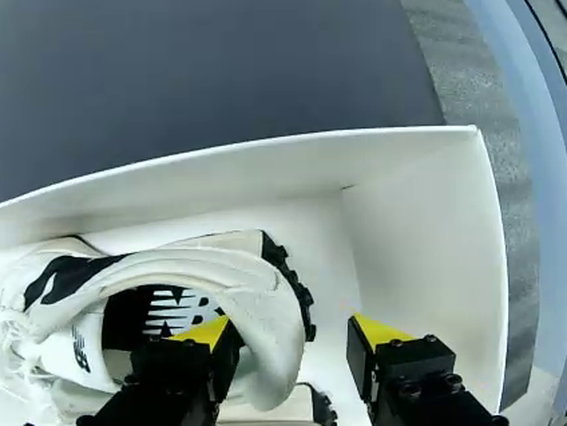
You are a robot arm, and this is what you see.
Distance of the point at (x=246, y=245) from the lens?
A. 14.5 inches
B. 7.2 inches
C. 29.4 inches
B
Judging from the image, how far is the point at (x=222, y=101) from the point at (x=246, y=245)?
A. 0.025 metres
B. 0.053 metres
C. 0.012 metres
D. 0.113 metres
D
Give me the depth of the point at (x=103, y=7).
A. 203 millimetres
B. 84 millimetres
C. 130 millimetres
A
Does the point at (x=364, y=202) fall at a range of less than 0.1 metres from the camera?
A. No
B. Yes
A
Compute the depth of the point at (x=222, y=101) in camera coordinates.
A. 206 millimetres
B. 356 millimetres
A
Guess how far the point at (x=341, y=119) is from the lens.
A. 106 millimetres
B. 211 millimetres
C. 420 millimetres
B
